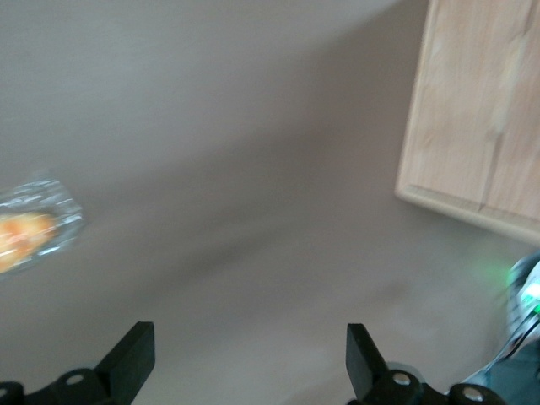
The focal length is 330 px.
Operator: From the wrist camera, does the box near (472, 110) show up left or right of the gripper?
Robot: right
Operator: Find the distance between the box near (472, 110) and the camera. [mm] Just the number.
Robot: 440
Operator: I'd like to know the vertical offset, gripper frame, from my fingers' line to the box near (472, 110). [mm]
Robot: up: 135
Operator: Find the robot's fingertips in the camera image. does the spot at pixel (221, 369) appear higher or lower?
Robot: lower
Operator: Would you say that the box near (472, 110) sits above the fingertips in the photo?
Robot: yes
